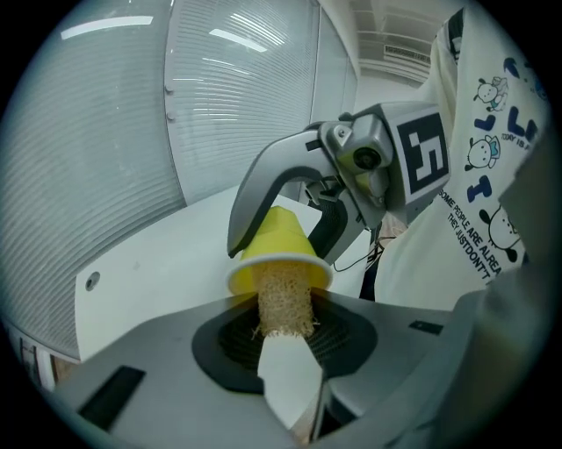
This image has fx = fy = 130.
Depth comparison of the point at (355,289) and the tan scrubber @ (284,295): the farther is the point at (355,289).
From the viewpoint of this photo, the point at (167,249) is 27cm away.
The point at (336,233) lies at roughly 12cm from the camera.
